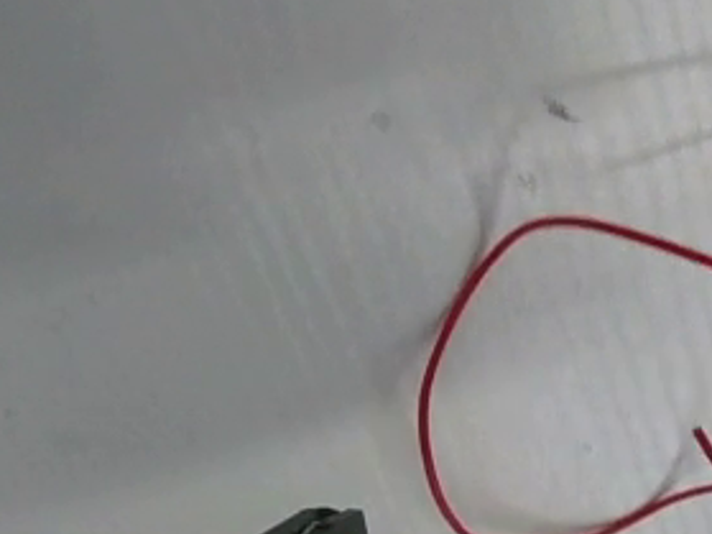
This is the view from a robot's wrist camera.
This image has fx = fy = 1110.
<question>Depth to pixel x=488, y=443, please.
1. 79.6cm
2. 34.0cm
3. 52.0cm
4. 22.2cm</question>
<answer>4.</answer>
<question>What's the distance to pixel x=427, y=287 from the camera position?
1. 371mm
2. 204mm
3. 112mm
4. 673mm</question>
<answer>2.</answer>
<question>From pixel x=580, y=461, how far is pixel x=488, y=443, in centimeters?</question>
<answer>2.1cm.</answer>
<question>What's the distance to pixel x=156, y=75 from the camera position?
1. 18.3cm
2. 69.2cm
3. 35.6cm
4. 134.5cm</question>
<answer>1.</answer>
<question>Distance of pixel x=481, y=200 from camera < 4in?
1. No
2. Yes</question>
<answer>1.</answer>
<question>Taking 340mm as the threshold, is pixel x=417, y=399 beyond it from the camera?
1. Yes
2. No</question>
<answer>2.</answer>
